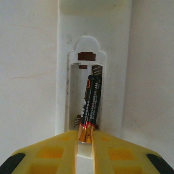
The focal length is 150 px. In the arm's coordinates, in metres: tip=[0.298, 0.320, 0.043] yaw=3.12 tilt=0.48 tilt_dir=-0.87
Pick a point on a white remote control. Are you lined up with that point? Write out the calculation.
White remote control: pixel (114, 42)
Going straight down, the gripper lands at: (87, 134)
Gap right in the picture ≈ 0.016 m
Gap up in the picture ≈ 0.058 m
Picture right, in the arm's axes = (cos(yaw), sin(yaw)) = (cos(3.12), sin(3.12)) = (-1.000, 0.022)
Picture up, in the arm's axes = (-sin(yaw), cos(yaw)) = (-0.022, -1.000)
Move = gap right · picture right + gap up · picture up = 0.016 · (-1.000, 0.022) + 0.058 · (-0.022, -1.000) = (-0.017, -0.058) m
New position = tip + move = (0.298, 0.320) + (-0.017, -0.058) = (0.281, 0.262) m
Distance to move = √((-0.017)² + (-0.058)²) = 0.060 m
Lined up (within 0.02 m)? 0.060 ≥ 0.02, so no
